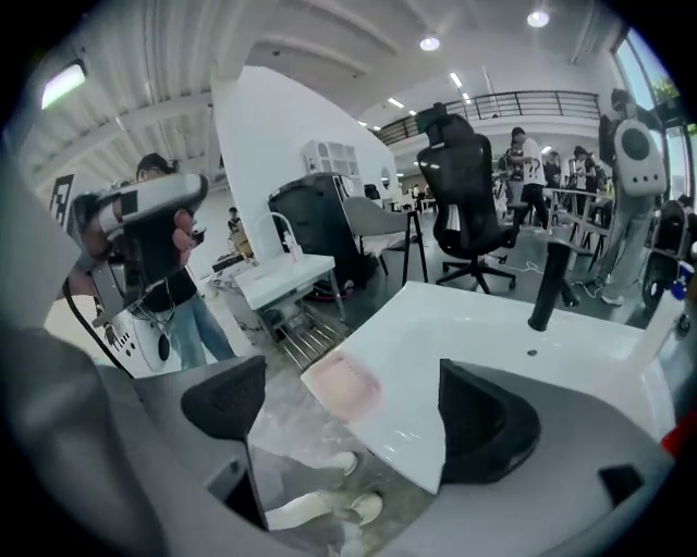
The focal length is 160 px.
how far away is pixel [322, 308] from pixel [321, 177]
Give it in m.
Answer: 1.05 m.
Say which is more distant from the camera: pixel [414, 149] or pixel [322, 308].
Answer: Pixel [414, 149].
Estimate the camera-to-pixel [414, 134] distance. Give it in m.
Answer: 4.21 m.
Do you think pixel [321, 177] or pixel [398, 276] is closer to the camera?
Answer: Pixel [321, 177].
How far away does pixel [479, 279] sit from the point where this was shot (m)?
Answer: 1.02 m.
